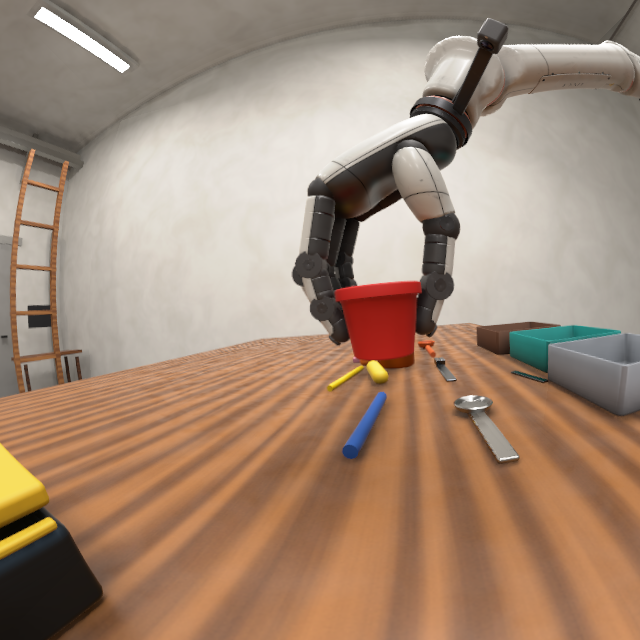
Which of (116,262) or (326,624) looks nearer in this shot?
(326,624)

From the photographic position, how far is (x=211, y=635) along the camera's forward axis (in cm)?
7.1

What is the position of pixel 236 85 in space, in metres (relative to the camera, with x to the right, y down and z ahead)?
(-0.878, -2.467, 2.325)

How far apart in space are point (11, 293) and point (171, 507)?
2767mm

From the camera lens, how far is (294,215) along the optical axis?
7.294 ft

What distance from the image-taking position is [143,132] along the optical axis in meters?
2.664

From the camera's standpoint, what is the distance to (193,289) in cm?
248.7

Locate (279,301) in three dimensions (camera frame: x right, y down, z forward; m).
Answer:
(-0.316, -0.144, 2.282)

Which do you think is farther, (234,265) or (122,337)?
(122,337)

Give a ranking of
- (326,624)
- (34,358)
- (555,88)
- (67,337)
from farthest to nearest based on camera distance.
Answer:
1. (67,337)
2. (34,358)
3. (555,88)
4. (326,624)

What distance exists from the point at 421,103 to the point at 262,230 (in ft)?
7.280

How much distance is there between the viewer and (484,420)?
0.921ft

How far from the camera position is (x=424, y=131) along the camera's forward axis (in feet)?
0.667

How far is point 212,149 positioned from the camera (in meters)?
2.403

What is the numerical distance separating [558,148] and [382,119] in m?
1.581

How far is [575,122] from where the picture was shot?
1.529m

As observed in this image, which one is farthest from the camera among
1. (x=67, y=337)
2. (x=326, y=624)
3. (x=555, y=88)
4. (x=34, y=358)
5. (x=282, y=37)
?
(x=67, y=337)

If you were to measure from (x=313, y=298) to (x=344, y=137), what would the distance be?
238.5 centimetres

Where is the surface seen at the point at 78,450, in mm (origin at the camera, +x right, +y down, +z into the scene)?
(-299, 162, 253)

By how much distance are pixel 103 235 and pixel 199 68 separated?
2.340 metres

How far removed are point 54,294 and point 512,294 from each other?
3.837m

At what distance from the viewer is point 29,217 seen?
2.552m

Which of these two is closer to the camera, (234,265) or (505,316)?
(505,316)
